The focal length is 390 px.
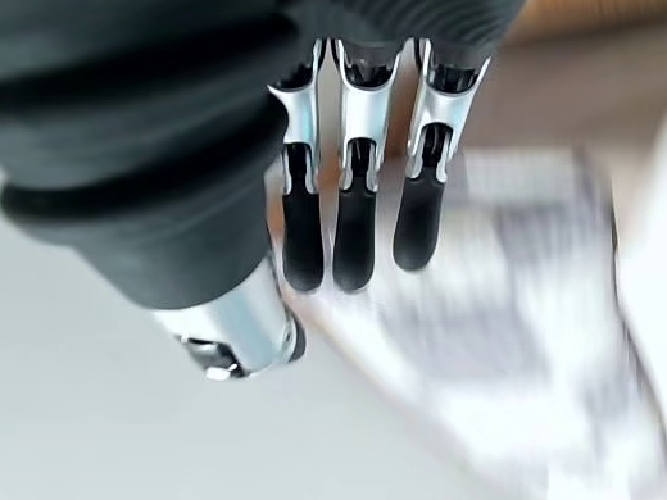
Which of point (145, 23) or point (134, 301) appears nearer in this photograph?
point (145, 23)

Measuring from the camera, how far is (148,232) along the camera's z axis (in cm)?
6.3

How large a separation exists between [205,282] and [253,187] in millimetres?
24

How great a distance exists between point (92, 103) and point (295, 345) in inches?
4.38

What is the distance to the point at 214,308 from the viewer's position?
90mm

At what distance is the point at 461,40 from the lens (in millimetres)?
75

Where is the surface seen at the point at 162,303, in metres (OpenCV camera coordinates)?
(-0.037, 0.012, 0.085)

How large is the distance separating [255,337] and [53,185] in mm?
64

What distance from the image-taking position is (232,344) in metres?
0.103

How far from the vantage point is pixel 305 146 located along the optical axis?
5.45 inches

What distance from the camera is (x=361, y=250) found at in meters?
0.174

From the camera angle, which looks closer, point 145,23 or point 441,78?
point 145,23

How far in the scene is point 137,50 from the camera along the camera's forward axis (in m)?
0.044

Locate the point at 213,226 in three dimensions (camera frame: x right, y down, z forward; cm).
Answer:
(-2.2, -0.4, 7.2)

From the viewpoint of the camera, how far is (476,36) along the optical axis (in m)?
0.076

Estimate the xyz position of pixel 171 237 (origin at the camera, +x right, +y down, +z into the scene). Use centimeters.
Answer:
(-2.9, -0.2, 6.8)

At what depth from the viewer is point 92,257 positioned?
0.229ft

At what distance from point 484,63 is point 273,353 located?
0.354 feet

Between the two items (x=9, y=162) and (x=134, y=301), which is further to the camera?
(x=134, y=301)

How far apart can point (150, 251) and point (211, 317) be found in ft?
0.089

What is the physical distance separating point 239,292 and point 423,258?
9.1 cm
